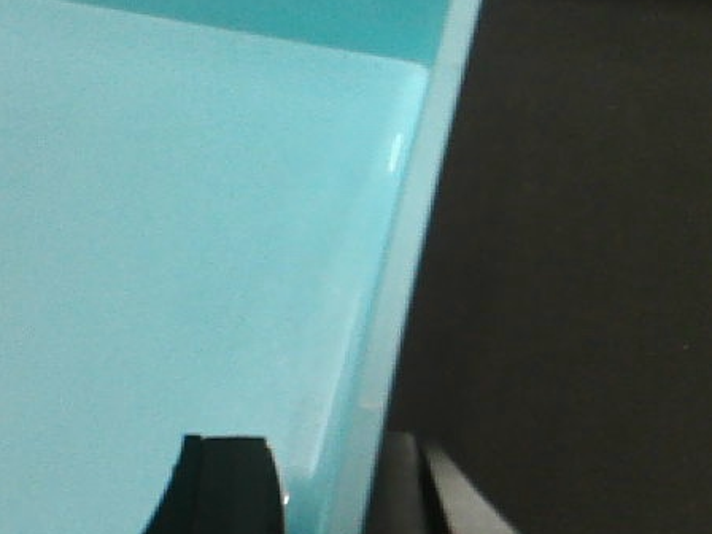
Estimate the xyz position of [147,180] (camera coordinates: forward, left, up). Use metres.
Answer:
(0.211, 0.057, 0.024)

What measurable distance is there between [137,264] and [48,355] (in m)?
0.03

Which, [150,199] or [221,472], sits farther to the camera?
[150,199]

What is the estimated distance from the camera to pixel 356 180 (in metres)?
0.21

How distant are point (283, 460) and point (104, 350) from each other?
5.5 cm

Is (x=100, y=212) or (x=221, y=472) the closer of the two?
(x=221, y=472)

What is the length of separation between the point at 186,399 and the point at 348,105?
93 millimetres

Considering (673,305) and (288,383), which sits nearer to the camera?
(288,383)

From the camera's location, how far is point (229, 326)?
0.654ft

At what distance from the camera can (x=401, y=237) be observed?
0.13 metres

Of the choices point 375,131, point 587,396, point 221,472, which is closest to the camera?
point 221,472

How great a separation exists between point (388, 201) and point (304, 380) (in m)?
0.05

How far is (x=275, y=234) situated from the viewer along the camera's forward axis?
20.8cm

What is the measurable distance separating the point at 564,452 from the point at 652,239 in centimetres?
19.9

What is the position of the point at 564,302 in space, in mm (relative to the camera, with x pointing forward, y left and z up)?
(580, -150, -26)

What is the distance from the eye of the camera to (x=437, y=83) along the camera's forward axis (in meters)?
0.15

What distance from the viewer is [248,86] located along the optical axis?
0.22 metres

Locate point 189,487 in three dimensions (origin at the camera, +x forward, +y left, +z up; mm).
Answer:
(98, 21, -28)

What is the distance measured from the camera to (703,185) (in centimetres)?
65.7

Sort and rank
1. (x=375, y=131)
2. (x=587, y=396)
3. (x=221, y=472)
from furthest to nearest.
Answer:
(x=587, y=396) → (x=375, y=131) → (x=221, y=472)

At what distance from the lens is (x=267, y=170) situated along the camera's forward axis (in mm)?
214

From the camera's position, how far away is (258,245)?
8.14 inches

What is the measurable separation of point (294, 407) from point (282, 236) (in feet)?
0.15
